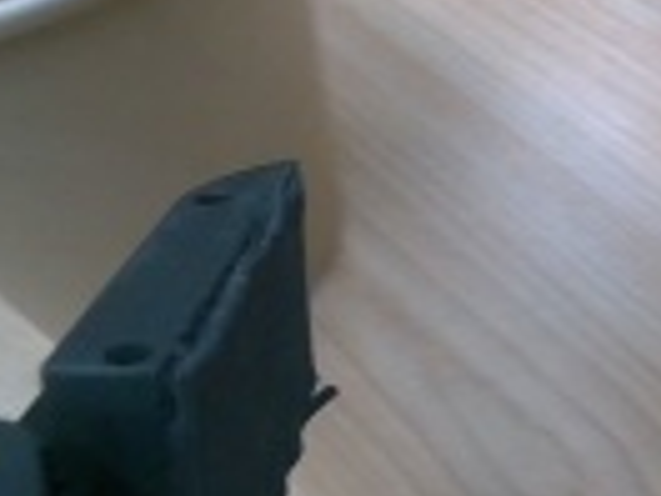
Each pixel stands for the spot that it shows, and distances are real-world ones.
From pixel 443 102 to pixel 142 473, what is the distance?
139 mm

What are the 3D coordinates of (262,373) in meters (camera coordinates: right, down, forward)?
(-0.004, 0.009, 0.079)

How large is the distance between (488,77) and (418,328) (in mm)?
52

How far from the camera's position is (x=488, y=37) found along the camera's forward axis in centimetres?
20.1

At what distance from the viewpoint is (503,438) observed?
0.517 ft

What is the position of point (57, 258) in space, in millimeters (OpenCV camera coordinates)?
(-32, 1, 141)

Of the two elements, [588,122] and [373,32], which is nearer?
[588,122]

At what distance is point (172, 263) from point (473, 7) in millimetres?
143

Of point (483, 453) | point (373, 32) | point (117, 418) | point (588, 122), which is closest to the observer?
point (117, 418)

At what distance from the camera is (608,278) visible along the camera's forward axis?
0.168 metres

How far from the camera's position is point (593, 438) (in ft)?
0.507

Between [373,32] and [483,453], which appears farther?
[373,32]

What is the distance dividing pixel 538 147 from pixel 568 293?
29mm

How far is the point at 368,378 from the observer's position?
16.8cm

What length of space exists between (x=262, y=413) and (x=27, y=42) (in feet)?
0.161

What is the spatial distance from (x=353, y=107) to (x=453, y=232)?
34 mm

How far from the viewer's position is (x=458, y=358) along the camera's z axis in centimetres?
16.6

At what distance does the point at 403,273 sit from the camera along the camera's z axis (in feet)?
0.579

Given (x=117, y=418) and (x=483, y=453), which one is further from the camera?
(x=483, y=453)

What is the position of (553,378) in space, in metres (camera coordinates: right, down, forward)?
(0.033, 0.019, 0.161)

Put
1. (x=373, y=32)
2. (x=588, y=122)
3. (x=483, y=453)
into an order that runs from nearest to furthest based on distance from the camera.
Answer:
(x=483, y=453)
(x=588, y=122)
(x=373, y=32)

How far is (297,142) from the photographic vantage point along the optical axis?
0.147 metres

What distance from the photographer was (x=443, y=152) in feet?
0.618
